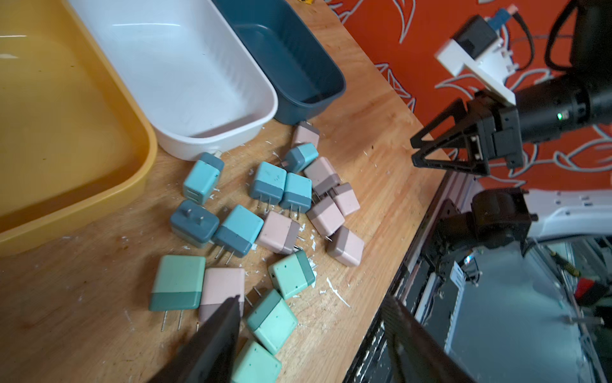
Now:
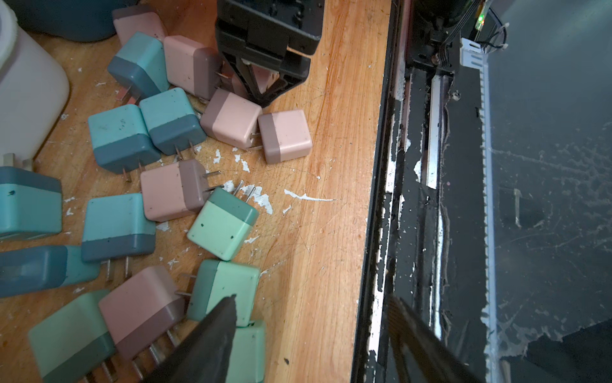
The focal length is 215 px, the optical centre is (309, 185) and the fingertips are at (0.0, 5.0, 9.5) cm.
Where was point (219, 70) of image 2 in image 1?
[332, 187]
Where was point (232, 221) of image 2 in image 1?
[301, 277]
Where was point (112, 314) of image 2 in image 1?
[212, 283]
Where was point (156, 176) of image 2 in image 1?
[277, 219]
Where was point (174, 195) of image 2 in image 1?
[281, 237]
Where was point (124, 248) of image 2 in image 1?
[239, 247]
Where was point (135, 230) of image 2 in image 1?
[251, 240]
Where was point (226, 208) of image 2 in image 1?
[302, 266]
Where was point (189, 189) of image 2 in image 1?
[288, 240]
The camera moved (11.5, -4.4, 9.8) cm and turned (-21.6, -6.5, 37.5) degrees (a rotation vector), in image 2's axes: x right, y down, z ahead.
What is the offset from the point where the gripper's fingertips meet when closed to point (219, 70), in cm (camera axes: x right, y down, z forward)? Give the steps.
Same point in image 1: (332, 187)
Lens distortion: small
With the camera's turn undone = (332, 187) rotated by (21.6, 6.5, -37.5) degrees = (327, 83)
Disparity in x = 327 - 219 = 108 px
Pixels from centre = 327 - 309 = 18 px
Depth = (focal length * move right - pixels from centre * move ahead) / disparity = (215 * 11.5 - 18 * 9.8) / 108 = (2472.5 - 176.4) / 108 = 2296.1 / 108 = 21.3 cm
Right of the camera ≈ -8.9 cm
Down from the camera ≈ -10.7 cm
From the fingertips = (right, down, depth) - fingertips = (-8.9, -10.7, 21.3) - (0.0, 5.0, 9.5) = (-8.9, -15.7, 11.8) cm
Between the fingers? no
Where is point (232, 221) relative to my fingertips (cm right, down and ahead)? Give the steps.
Same point in image 1: (301, 277)
Lens distortion: small
With the camera's turn undone = (301, 277) rotated by (21.6, 6.5, -37.5) degrees = (353, 176)
Disparity in x = 353 - 232 = 121 px
Pixels from centre = 353 - 309 = 44 px
Depth = (focal length * move right - pixels from centre * move ahead) / disparity = (215 * 11.5 - 44 * 9.8) / 121 = (2472.5 - 431.2) / 121 = 2041.3 / 121 = 16.9 cm
Right of the camera = (x - centre x) * depth / focal length = (232 - 309) * 16.9 / 215 = -6.1 cm
Down from the camera = (y - centre y) * depth / focal length = (221 - 185) * 16.9 / 215 = 2.8 cm
From the fingertips = (right, down, depth) - fingertips = (-6.1, 2.8, 16.9) - (0.0, 5.0, 9.5) = (-6.1, -2.2, 7.4) cm
Between the fingers? no
